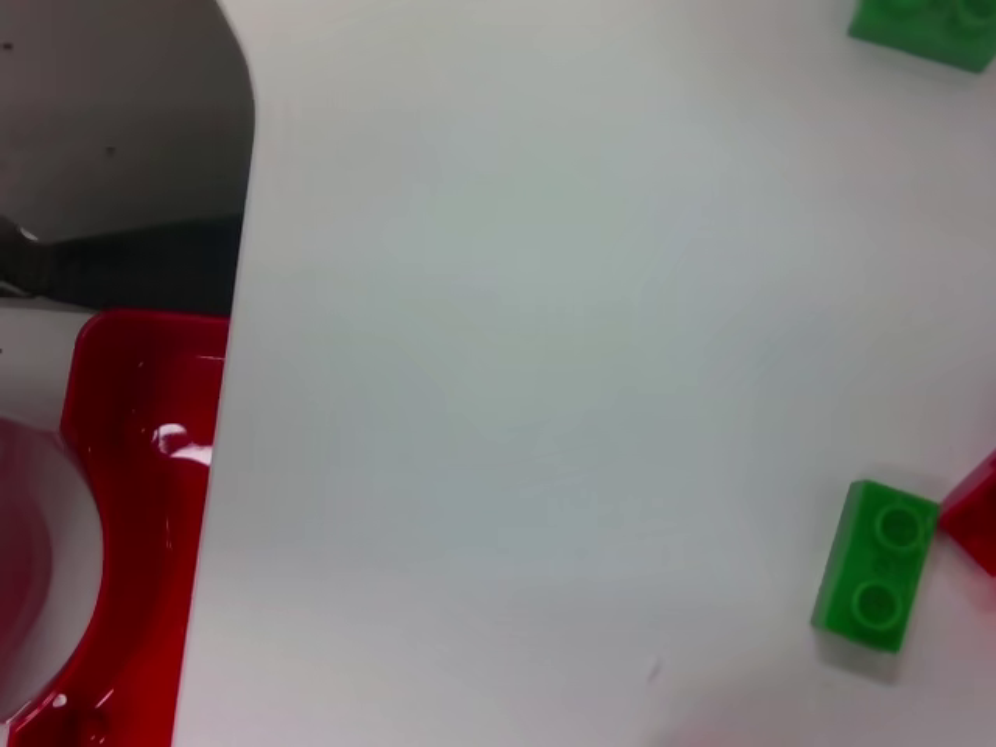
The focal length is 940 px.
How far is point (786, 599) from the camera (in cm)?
19.6
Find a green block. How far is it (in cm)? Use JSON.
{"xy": [883, 537], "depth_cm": 18.7}
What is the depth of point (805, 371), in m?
0.205
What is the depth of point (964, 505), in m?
0.188
